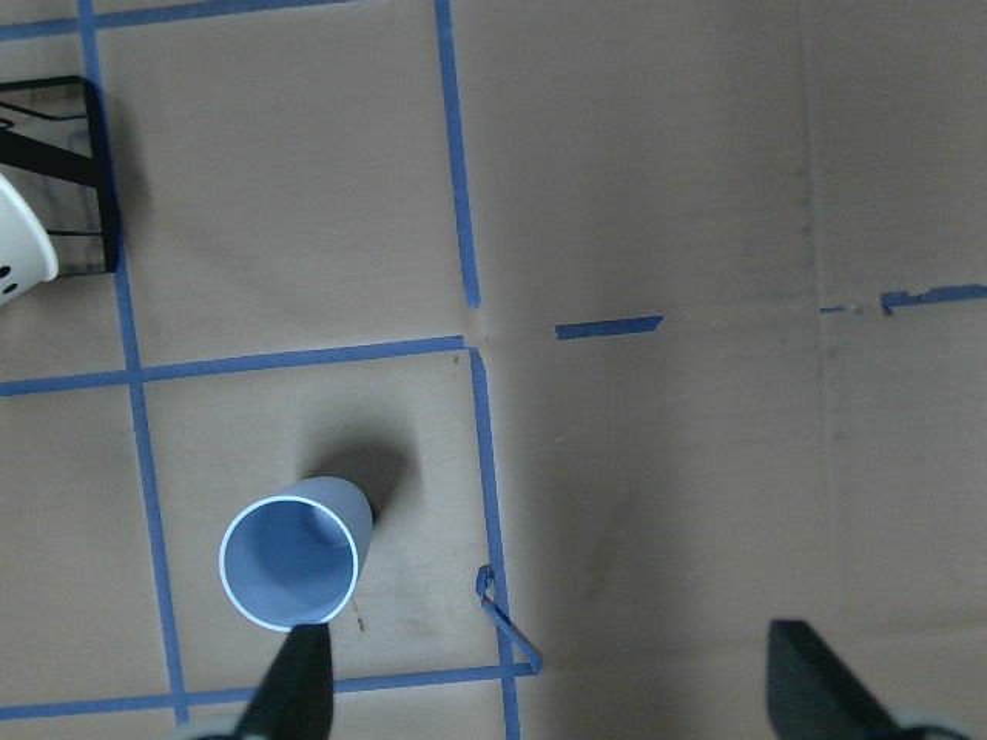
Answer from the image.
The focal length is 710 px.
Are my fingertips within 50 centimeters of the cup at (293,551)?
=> Yes.
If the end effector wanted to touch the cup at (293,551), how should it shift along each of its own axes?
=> 15.1 centimeters left, then 9.7 centimeters down, then 31.4 centimeters forward.
